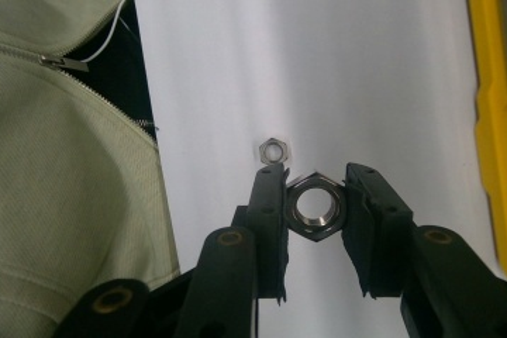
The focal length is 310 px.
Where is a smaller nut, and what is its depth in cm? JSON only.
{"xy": [275, 149], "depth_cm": 24.1}
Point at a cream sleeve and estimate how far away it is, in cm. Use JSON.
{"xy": [59, 175], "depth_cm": 22.7}
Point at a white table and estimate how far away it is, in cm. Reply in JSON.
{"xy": [307, 69], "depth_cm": 24.3}
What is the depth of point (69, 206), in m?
0.233
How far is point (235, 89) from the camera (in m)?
0.241
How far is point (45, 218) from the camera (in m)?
0.218
